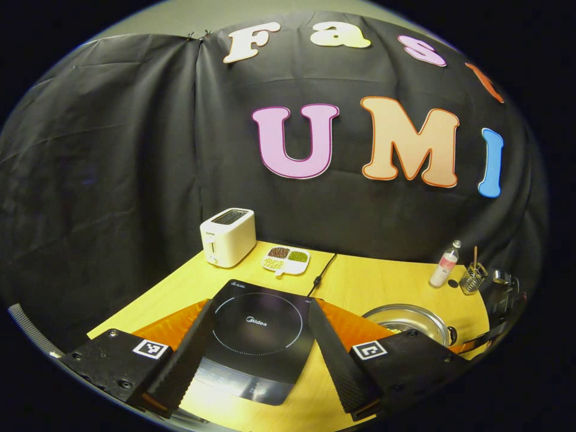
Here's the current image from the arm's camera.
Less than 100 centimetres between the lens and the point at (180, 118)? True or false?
True.
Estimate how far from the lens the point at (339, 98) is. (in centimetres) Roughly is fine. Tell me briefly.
Somewhere near 48 centimetres.
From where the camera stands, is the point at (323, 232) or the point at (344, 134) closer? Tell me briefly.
The point at (344, 134), by the look of it.
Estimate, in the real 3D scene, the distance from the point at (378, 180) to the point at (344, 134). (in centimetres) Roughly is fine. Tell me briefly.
Around 19 centimetres, point to point.
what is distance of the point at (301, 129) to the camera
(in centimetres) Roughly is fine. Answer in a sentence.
The camera is 56 centimetres from the point at (301, 129).
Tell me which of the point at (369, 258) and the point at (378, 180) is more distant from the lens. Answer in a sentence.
It would be the point at (369, 258).
